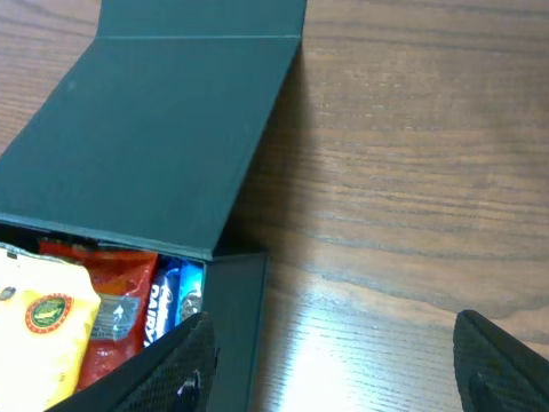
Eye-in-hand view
<question>how far ahead along the gripper direction is the blue packet at 191,272
[a] 83 mm [b] 51 mm [c] 135 mm</question>
<answer>c</answer>
<question>How far ahead of your fingertips is the lid at 120,167, counting only the way the gripper faces?
[a] 40 mm [b] 164 mm [c] 81 mm</question>
<answer>b</answer>
<question>For the yellow packet at 33,301, what's the left/right correction for the gripper?
[a] right: 186 mm [b] left: 186 mm</question>
<answer>b</answer>
